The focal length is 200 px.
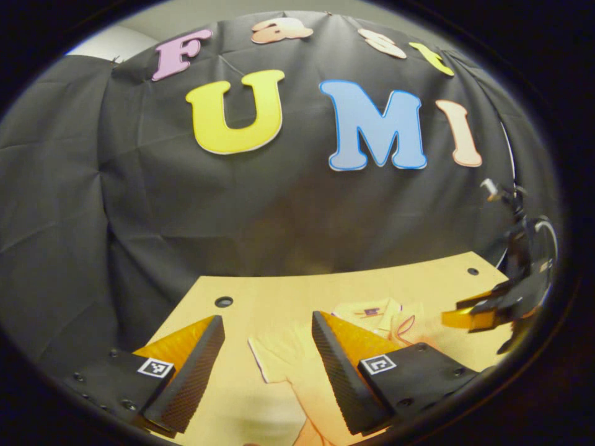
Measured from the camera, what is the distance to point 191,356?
2.81 inches

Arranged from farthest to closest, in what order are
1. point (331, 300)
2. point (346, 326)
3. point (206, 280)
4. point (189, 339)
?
point (206, 280) → point (331, 300) → point (346, 326) → point (189, 339)

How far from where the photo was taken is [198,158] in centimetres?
59.4

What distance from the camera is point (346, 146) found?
22.61 inches

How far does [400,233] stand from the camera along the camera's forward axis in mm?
677

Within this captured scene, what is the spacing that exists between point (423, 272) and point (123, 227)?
1.276m

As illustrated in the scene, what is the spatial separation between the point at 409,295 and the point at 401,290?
38mm

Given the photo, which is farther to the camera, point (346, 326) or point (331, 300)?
point (331, 300)

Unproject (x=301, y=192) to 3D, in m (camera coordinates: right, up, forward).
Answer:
(0.014, 0.108, 0.622)

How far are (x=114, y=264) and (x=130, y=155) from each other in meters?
0.611

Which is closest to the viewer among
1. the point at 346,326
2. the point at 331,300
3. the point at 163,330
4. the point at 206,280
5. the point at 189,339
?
the point at 189,339

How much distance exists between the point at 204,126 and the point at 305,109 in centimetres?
36.5

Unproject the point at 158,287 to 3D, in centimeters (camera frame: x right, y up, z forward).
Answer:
(-64.7, -35.4, 72.3)

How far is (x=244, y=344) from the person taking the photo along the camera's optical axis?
0.369 m

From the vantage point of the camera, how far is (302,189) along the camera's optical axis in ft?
2.031

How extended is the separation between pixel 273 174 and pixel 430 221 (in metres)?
0.638

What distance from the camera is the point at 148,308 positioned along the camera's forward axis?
2.440 feet

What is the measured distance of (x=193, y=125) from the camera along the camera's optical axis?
58.5cm

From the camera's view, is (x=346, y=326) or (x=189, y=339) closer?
(x=189, y=339)

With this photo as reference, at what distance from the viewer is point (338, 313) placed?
1.567ft

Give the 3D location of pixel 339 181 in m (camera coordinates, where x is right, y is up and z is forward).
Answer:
(0.139, 0.150, 0.612)

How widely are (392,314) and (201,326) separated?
1.613ft
